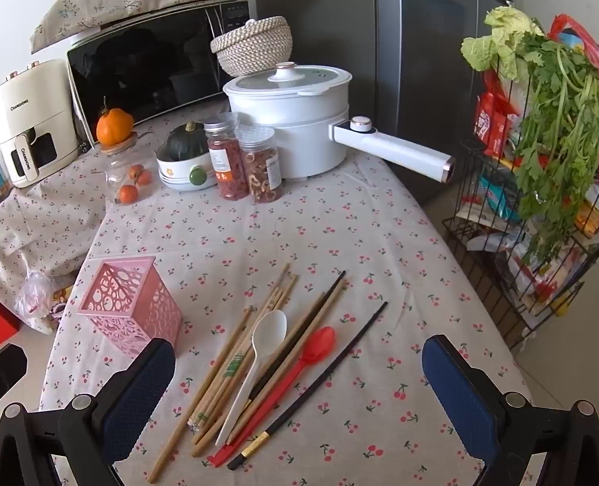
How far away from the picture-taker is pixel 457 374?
0.08 meters

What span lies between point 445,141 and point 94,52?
39.92 inches

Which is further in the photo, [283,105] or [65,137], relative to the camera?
[65,137]

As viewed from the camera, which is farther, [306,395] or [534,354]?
[534,354]

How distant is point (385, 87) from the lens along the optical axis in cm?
60.0

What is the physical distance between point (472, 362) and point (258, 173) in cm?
40.7

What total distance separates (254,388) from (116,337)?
159 millimetres

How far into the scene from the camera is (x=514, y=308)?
16.11 inches

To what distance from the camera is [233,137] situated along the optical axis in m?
0.44

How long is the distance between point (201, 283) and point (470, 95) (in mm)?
1016

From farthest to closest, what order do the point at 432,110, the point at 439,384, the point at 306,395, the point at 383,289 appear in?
the point at 432,110 → the point at 383,289 → the point at 306,395 → the point at 439,384

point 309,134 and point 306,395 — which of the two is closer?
point 306,395

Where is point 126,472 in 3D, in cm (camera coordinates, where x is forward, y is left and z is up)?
(18.7, 17.8, -23.4)

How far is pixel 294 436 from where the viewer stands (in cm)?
22.7

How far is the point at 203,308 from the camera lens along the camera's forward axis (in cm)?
34.8

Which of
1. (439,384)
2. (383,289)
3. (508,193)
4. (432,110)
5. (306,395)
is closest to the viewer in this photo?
(439,384)

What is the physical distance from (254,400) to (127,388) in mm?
217

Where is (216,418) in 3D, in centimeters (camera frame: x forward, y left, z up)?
(24.2, 8.2, -17.2)

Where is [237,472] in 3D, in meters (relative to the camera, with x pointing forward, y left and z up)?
(0.200, 0.057, -0.209)

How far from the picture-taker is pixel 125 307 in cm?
30.4

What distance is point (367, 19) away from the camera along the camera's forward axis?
1.696 feet

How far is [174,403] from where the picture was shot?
255 mm

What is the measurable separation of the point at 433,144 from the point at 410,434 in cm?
80.9
